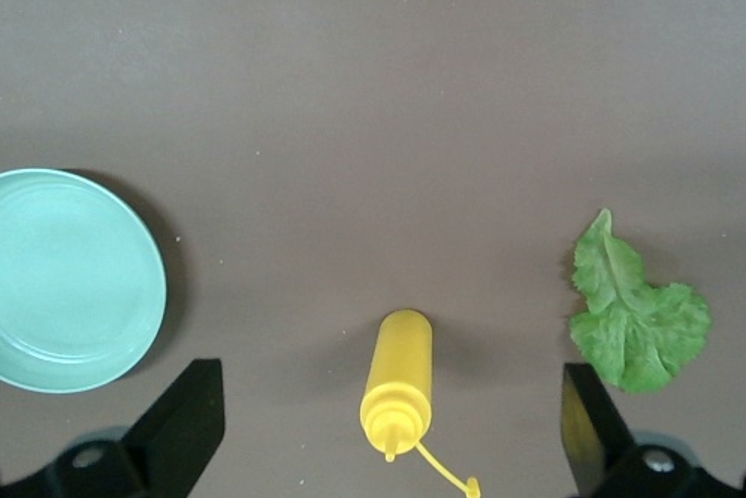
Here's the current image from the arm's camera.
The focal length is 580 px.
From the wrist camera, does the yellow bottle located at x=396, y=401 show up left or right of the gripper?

Left

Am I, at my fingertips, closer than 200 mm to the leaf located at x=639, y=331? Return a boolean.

False

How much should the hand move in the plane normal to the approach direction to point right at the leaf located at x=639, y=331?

193 mm to the right and 126 mm down

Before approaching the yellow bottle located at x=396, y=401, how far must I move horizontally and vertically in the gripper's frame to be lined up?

12 mm to the left and 116 mm down

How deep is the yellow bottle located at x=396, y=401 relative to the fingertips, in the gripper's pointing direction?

Roughly 197 mm

